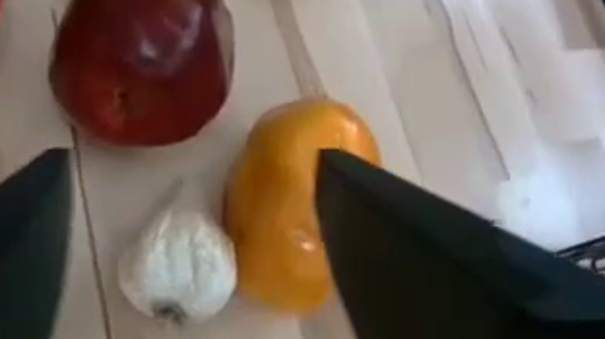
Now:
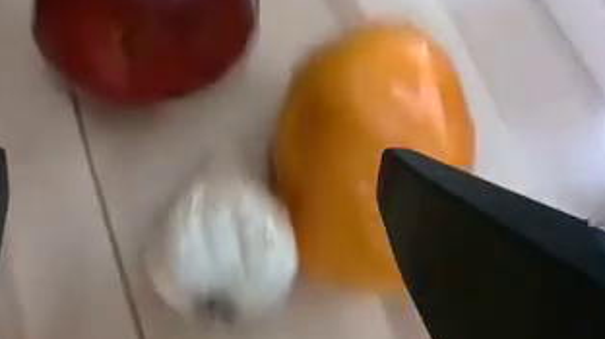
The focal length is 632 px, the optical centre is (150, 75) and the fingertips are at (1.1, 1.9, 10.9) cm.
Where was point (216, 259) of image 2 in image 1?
[174, 275]
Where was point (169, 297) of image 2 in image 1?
[135, 301]
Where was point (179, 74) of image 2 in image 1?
[162, 129]
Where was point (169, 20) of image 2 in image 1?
[159, 88]
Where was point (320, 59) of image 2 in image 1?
[275, 123]
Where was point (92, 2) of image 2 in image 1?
[100, 65]
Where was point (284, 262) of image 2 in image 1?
[225, 283]
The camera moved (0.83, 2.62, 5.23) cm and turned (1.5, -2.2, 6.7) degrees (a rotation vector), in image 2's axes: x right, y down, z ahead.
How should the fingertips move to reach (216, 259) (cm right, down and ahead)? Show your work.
In image 1: (174, 275)
Lens distortion: small
Without the rotation = (174, 275) rotated by (-1.5, 2.2, -6.7) degrees = (223, 288)
Disparity in y = 288 - 259 = 29 px
Pixels from centre = 288 - 75 = 213 px
Depth = (focal length × move down - pixels from centre × move ahead) / disparity = (632 × 2.62 - 213 × 5.23) / 29 = (1655.84 - 1113.99) / 29 = 541.85 / 29 = 18.7 cm
Right of the camera = (x - centre x) × depth / focal length = (216 - 150) × 18.7 / 632 = 2.0 cm
Down from the camera = (y - centre y) × depth / focal length = (259 - 75) × 18.7 / 632 = 5.4 cm
Offset = (right, down, depth) - fingertips = (2.0, 5.4, 18.7) - (1.1, 1.9, 10.9) = (0.9, 3.5, 7.8) cm
Would the fingertips close on that exact spot? no
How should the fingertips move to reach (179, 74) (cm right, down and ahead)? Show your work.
In image 1: (162, 129)
Lens distortion: small
Without the rotation = (162, 129) rotated by (-1.5, 2.2, -6.7) degrees = (194, 143)
Disparity in y = 143 - 74 = 69 px
Pixels from centre = 143 - 75 = 68 px
Depth = (focal length × move down - pixels from centre × move ahead) / disparity = (632 × 2.62 - 68 × 5.23) / 69 = (1655.84 - 355.64) / 69 = 1300.2 / 69 = 18.8 cm
Right of the camera = (x - centre x) × depth / focal length = (179 - 150) × 18.8 / 632 = 0.9 cm
Down from the camera = (y - centre y) × depth / focal length = (74 - 75) × 18.8 / 632 = 0.0 cm
Offset = (right, down, depth) - fingertips = (0.9, 0.0, 18.8) - (1.1, 1.9, 10.9) = (-0.2, -1.9, 7.9) cm
Would the fingertips close on that exact spot? no
